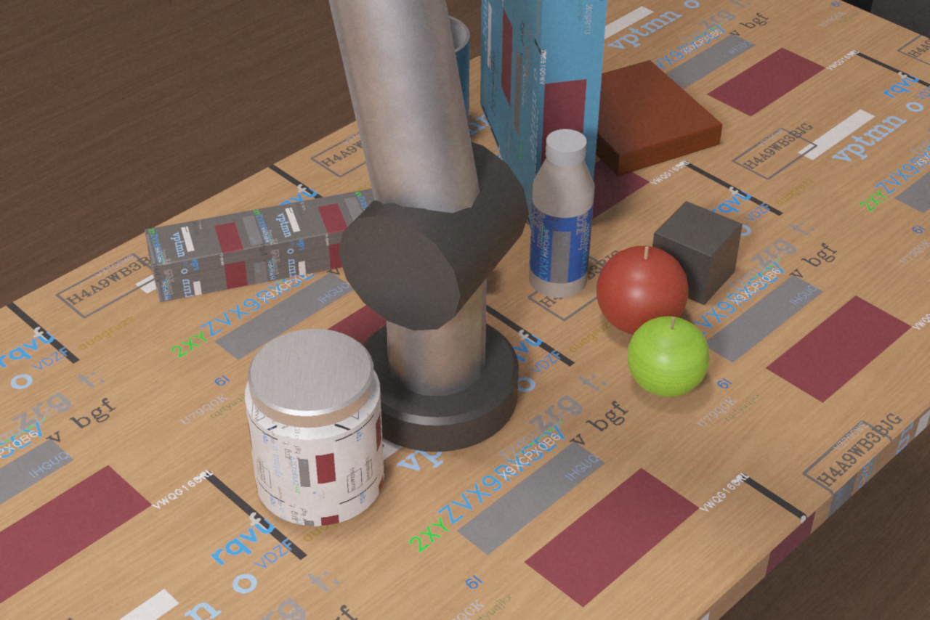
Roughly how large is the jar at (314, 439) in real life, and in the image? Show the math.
Real span ≈ 13.2 cm
Edges: (308, 329), (320, 525)
Span in pixels = √((320 - 308)² + (525 - 329)²) = 196 px
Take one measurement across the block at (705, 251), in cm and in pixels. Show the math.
Real span ≈ 7.0 cm
Edges: (670, 216), (730, 276)
Span in pixels = √((730 - 670)² + (276 - 216)²) = 85 px
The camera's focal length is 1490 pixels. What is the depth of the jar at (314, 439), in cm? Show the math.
Depth = focal length × real span / span in pixels = 1490 × 13.2 / 196 = 100.3 cm
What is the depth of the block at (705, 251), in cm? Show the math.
Depth = focal length × real span / span in pixels = 1490 × 7.0 / 85 = 122.7 cm
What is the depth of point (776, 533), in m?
1.01
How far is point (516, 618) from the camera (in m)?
0.95
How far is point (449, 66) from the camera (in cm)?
91.4
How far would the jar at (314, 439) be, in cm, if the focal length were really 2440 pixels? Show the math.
Depth = focal length × real span / span in pixels = 2440 × 13.2 / 196 = 164.3 cm
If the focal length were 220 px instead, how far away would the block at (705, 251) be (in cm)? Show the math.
Depth = focal length × real span / span in pixels = 220 × 7.0 / 85 = 18.1 cm
